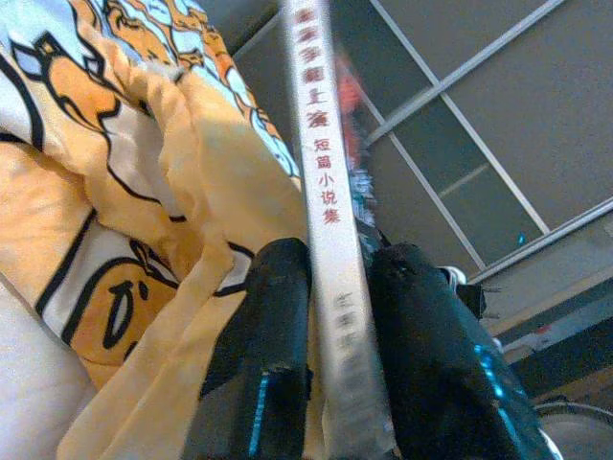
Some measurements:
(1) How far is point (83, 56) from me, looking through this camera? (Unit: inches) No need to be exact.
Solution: Roughly 11 in.
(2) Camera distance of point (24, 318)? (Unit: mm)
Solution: Roughly 196 mm.
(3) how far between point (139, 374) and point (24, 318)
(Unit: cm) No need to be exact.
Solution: Roughly 8 cm.
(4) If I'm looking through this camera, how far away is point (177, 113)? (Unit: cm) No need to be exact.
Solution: Roughly 22 cm.
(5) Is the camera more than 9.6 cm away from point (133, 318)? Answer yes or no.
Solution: Yes.
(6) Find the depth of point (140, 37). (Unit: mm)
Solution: Roughly 532 mm.
